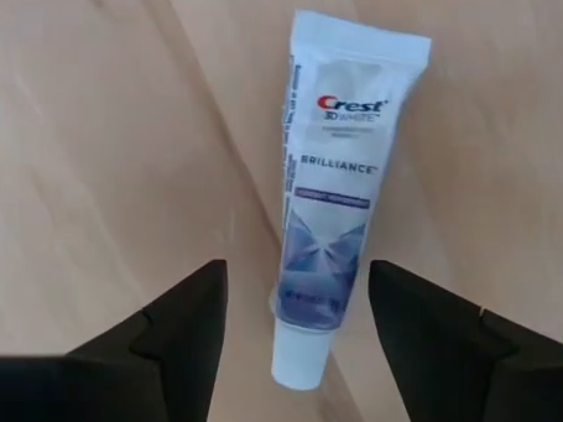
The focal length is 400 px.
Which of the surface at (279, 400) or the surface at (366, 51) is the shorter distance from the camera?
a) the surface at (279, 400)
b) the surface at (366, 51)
b) the surface at (366, 51)

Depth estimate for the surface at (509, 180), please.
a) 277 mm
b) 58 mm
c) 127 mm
c) 127 mm

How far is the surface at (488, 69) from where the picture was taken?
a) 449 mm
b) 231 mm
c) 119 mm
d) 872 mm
c) 119 mm

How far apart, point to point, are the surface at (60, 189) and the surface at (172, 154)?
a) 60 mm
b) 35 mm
b) 35 mm

